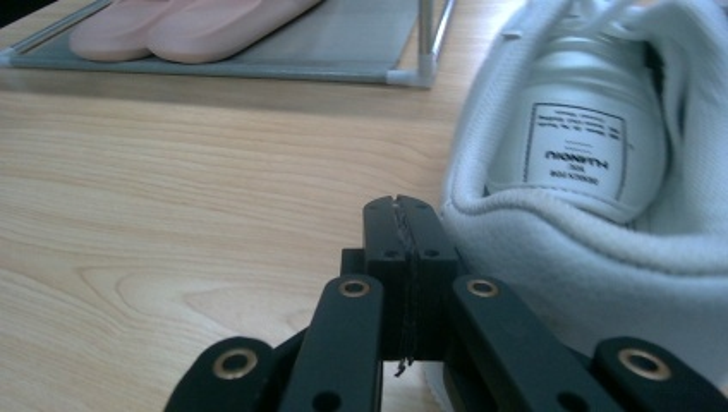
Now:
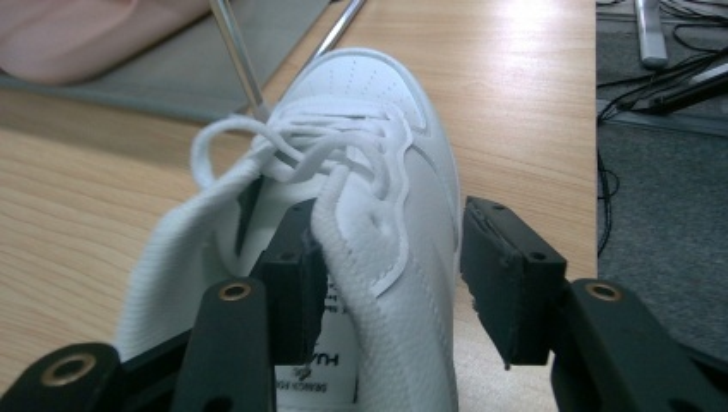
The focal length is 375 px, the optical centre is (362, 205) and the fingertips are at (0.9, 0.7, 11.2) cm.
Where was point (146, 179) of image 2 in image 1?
[323, 126]
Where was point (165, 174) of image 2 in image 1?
[341, 121]
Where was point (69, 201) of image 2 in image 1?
[254, 148]
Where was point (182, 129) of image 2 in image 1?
[336, 88]
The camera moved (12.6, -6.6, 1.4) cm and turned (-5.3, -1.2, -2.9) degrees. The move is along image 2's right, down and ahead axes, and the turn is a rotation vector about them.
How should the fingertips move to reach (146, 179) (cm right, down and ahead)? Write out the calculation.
Match in image 1: (323, 126)
Lens distortion: small
With the camera's turn undone = (323, 126) rotated by (5.3, 1.2, 2.9) degrees = (335, 87)
Disparity in x = 335 - 146 = 189 px
Pixels from centre = 335 - 362 = -27 px
Depth = (focal length * move right - pixels from centre * move ahead) / disparity = (375 * 12.6 - (-27) * 1.4) / 189 = (4725 - (-37.8)) / 189 = 4762.8 / 189 = 25.2 cm
Right of the camera ≈ -14.7 cm
Down from the camera ≈ -1.7 cm
Offset = (right, down, depth) - fingertips = (-14.7, -1.7, 25.2) - (0.9, 0.7, 11.2) = (-15.6, -2.4, 14.0) cm
Is that point where the fingertips would close? no
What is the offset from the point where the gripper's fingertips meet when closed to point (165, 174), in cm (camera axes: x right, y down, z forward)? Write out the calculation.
Match in image 1: (341, 121)
Lens distortion: small
With the camera's turn undone = (341, 121) rotated by (5.3, 1.2, 2.9) degrees = (354, 83)
Disparity in x = 354 - 165 = 189 px
Pixels from centre = 354 - 362 = -8 px
Depth = (focal length * move right - pixels from centre * move ahead) / disparity = (375 * 12.6 - (-8) * 1.4) / 189 = (4725 - (-11.2)) / 189 = 4736.2 / 189 = 25.1 cm
Right of the camera ≈ -13.4 cm
Down from the camera ≈ -2.1 cm
Offset = (right, down, depth) - fingertips = (-13.4, -2.1, 25.1) - (0.9, 0.7, 11.2) = (-14.3, -2.8, 13.9) cm
Is that point where the fingertips would close? no
